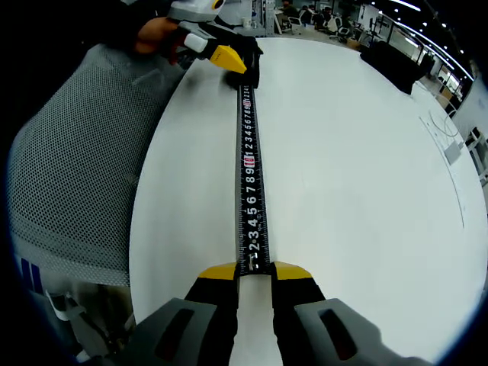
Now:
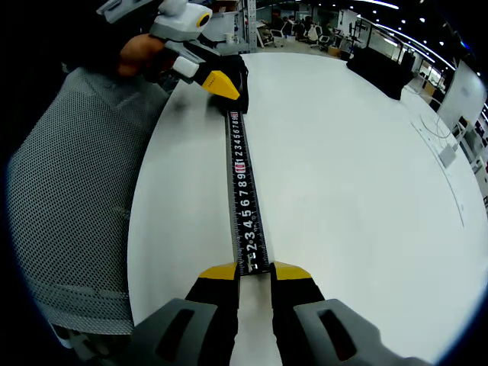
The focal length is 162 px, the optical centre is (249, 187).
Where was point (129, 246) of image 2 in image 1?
[135, 208]
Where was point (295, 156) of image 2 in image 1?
[301, 133]
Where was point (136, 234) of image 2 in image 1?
[144, 196]
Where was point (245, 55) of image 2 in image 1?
[261, 39]
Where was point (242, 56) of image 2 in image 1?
[258, 39]
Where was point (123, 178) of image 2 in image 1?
[135, 146]
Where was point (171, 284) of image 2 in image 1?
[171, 243]
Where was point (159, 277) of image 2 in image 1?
[161, 237]
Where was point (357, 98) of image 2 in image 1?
[368, 89]
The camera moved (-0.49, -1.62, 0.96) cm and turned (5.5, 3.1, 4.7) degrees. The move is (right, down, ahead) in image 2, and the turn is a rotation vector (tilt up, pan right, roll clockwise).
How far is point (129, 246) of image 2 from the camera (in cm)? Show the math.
In image 1: (135, 208)
Lens distortion: too large to triangulate
Depth by eye ≈ 13.6 cm
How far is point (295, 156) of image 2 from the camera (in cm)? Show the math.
In image 1: (301, 133)
Lens distortion: small
Corrected for the turn = (301, 133) rotated by (-5.5, -3.1, -4.7) degrees = (286, 147)
Disparity in x = 286 − 295 = -9 px, too small to triangulate
Depth by eye ≈ 18.0 cm
